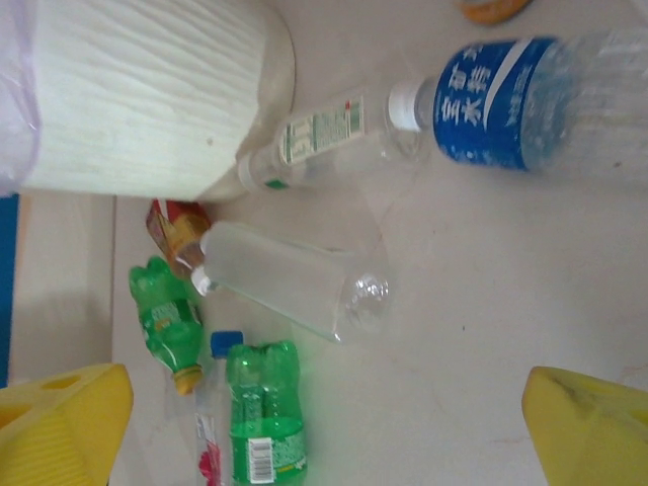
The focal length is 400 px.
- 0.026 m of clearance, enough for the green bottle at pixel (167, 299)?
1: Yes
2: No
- 2
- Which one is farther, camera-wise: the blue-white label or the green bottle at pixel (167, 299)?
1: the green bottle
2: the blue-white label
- 1
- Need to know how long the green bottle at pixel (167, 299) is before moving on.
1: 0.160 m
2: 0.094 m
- 1
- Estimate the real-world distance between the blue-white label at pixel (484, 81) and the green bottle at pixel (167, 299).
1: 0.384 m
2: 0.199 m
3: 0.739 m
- 1
